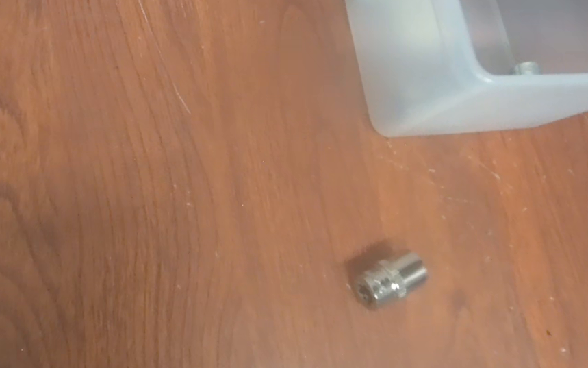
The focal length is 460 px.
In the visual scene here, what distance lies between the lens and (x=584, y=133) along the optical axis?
10.51 inches

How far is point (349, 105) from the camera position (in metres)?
0.219

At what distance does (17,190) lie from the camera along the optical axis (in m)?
0.159

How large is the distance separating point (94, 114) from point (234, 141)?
5.8 cm

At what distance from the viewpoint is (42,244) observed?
15.9cm

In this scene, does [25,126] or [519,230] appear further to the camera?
[519,230]

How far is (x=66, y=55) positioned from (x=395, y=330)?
173 mm

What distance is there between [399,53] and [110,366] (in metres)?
0.155

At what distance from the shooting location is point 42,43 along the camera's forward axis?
17.2 cm

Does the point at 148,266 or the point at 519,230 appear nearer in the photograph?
the point at 148,266

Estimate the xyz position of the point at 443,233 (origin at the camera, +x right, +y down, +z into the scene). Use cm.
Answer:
(6.5, 2.0, 22.3)

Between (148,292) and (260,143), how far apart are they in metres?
0.073

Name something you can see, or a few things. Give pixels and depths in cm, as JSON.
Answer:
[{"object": "stepped socket", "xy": [387, 284], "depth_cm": 19.0}]

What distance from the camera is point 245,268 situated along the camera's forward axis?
0.185 m

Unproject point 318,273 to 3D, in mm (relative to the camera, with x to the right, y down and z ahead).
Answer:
(8, 34, 196)

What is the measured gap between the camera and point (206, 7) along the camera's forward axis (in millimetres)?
202

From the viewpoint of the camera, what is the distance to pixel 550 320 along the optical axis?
23.3 cm
